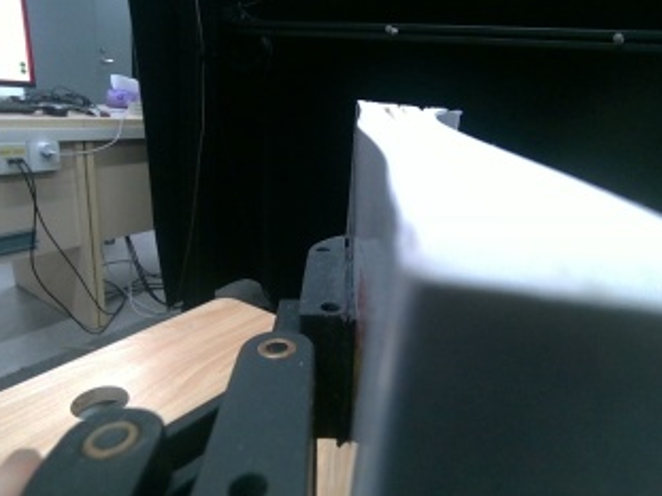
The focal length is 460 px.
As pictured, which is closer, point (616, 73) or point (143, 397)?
point (143, 397)

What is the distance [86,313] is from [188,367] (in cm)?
136.2

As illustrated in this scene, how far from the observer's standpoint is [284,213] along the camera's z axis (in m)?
1.61

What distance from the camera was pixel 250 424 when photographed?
0.07 meters

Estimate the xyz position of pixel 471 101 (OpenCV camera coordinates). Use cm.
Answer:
(32.9, -34.3, 106.9)

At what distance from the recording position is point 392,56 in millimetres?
1163

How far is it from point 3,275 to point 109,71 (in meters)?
3.70

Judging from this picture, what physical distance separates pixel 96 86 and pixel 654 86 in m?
5.28

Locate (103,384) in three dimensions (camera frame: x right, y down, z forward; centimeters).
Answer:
(-23.1, 13.9, 47.2)

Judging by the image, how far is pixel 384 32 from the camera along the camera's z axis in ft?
3.68

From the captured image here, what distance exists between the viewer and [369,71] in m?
1.22

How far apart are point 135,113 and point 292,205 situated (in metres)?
0.70

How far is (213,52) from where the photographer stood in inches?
54.52

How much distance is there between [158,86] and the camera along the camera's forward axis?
4.441ft

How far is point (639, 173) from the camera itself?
2.941ft

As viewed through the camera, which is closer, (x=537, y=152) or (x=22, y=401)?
(x=22, y=401)

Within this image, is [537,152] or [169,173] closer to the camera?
[537,152]

